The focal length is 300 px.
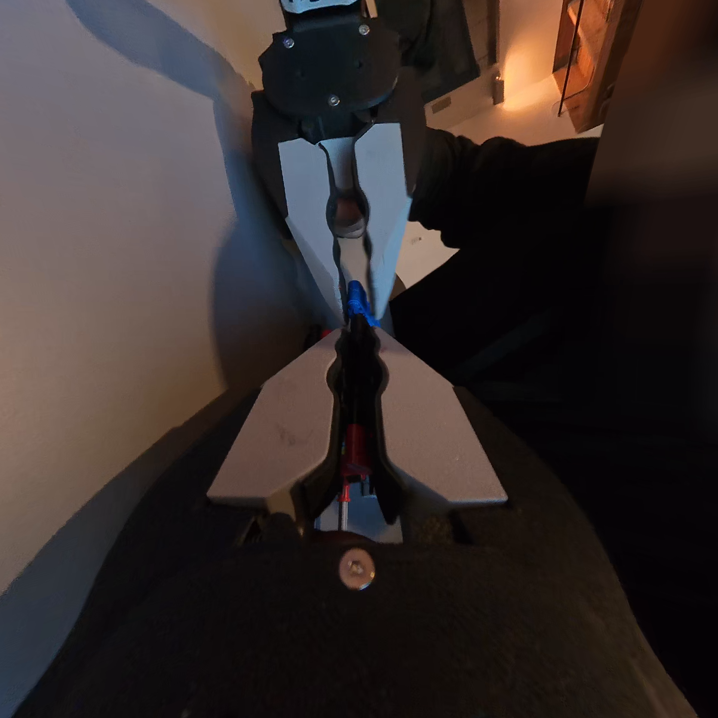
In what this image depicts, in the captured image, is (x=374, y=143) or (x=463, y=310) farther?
(x=463, y=310)

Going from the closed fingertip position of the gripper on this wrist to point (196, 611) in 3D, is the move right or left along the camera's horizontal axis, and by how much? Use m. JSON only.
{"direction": "left", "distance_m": 0.024}

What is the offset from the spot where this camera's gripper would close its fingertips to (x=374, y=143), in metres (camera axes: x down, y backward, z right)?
(-0.097, -0.004, 0.008)

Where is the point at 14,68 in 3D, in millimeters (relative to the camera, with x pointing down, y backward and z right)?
(-85, -88, -101)

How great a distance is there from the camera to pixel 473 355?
0.932ft

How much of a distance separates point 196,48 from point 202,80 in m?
0.020

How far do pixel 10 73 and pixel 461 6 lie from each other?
1.343 m

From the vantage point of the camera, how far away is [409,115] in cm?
15.6

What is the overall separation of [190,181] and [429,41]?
1219 mm

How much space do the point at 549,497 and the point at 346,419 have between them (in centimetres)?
7.8

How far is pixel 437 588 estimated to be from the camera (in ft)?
0.156

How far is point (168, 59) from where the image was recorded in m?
0.147

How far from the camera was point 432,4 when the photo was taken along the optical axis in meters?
0.877

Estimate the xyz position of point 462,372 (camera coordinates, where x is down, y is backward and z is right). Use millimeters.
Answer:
(13, -286, 99)

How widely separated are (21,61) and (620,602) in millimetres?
198

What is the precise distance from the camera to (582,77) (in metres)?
4.193

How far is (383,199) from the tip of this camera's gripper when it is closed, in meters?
0.068

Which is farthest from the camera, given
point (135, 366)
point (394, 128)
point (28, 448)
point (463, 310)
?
point (463, 310)

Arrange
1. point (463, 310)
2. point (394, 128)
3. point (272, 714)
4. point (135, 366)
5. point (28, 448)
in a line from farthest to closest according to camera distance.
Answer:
point (463, 310)
point (394, 128)
point (135, 366)
point (28, 448)
point (272, 714)

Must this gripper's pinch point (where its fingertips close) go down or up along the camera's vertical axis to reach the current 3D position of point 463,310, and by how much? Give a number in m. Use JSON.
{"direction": "up", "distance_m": 0.035}

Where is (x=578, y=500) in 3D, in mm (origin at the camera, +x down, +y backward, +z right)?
(103, -219, 160)

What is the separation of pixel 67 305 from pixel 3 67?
70 mm

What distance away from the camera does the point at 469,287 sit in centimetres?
31.2

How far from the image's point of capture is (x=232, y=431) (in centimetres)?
8.0

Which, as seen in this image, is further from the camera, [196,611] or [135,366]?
[135,366]

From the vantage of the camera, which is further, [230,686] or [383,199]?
[383,199]

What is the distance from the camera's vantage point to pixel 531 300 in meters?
0.271
